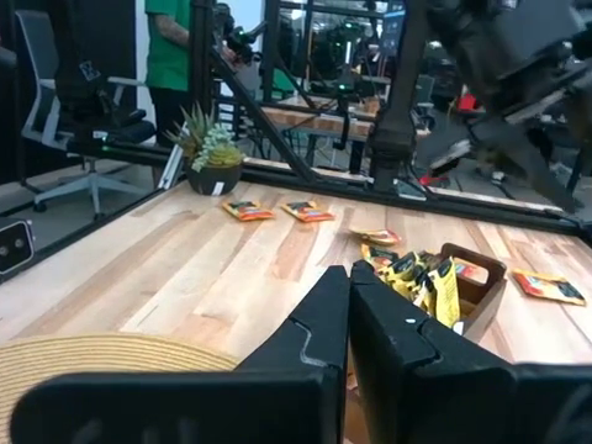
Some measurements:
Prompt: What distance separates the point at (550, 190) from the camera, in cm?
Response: Roughly 27.3 centimeters

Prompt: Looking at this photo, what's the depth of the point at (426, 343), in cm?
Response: Roughly 6.5 centimeters

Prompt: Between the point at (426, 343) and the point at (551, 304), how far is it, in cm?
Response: Roughly 50.5 centimeters

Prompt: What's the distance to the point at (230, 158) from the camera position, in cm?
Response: Roughly 67.7 centimeters

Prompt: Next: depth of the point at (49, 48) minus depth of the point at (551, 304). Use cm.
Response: Roughly 177.4 centimeters

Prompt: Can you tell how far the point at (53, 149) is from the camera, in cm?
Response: Roughly 302.0 centimeters

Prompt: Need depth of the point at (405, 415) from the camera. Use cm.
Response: Roughly 6.5 centimeters

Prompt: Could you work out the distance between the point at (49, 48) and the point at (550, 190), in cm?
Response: Roughly 266.0 centimeters

